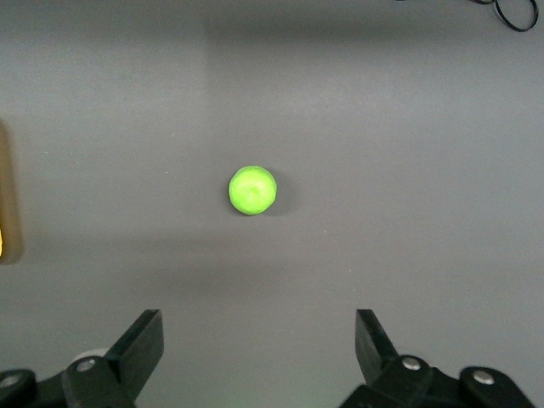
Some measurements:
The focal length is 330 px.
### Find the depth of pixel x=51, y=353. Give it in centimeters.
Close to 63 cm.

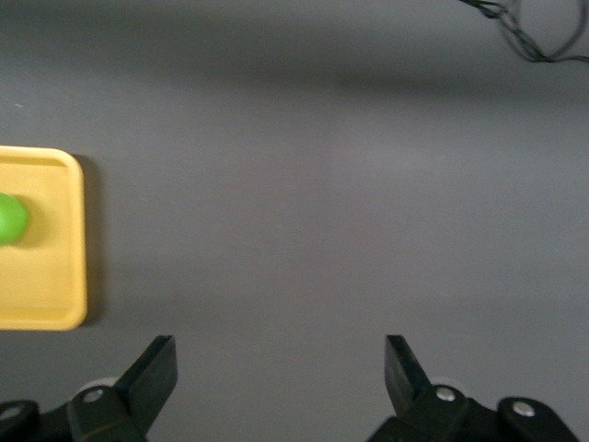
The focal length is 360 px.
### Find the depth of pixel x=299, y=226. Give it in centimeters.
Close to 56 cm.

